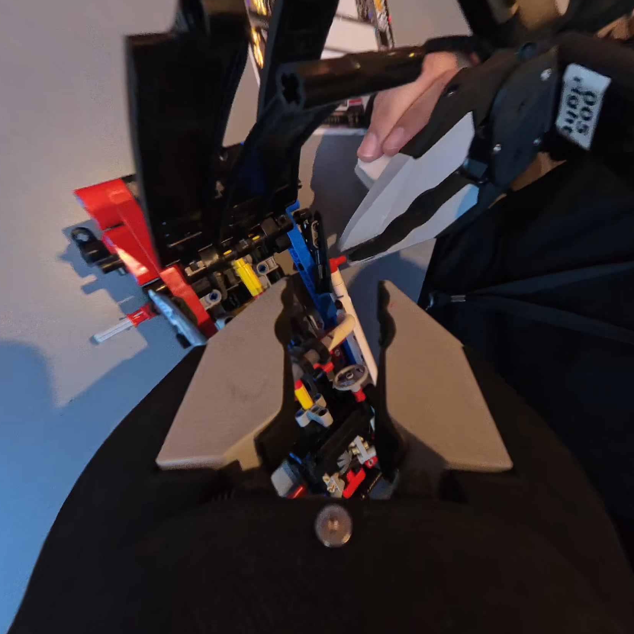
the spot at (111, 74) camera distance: 6 inches
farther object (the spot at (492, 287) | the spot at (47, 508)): the spot at (492, 287)
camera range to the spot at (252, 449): 3 inches
